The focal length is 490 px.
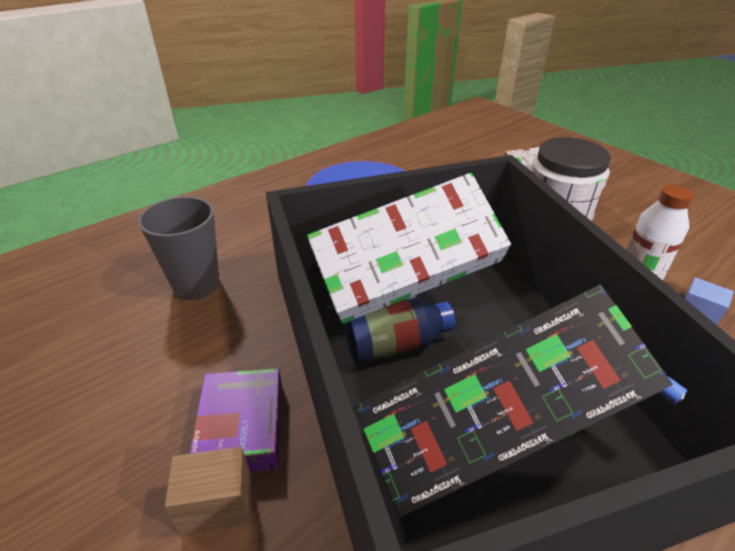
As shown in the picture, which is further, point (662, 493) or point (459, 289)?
point (459, 289)

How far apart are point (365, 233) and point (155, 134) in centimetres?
258.2

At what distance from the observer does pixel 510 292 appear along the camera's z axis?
583mm

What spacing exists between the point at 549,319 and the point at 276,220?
27.4 cm

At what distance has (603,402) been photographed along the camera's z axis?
318 mm

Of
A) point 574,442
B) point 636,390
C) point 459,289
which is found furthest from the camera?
point 459,289

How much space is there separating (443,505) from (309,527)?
10.6 centimetres

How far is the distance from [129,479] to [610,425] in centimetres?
41.9

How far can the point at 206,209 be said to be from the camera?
55.8 centimetres

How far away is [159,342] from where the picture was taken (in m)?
0.524

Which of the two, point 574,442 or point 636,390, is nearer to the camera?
point 636,390

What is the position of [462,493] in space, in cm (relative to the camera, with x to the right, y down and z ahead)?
(7.6, 17.5, 39.6)

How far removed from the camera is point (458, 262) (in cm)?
44.4

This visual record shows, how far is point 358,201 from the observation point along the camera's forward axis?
1.841 feet

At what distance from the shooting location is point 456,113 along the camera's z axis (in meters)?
1.015

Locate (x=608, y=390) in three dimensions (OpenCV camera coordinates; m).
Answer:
(0.156, 0.075, 0.320)

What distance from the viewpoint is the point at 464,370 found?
345mm

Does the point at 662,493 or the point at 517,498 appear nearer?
the point at 662,493

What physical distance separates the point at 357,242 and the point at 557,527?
0.912 feet

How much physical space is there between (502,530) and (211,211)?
1.380ft

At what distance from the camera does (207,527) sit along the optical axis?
37.1 cm

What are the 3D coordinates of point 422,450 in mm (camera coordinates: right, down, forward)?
(37, 118, 331)

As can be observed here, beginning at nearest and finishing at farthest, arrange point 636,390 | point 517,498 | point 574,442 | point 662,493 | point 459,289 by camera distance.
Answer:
point 662,493
point 636,390
point 517,498
point 574,442
point 459,289
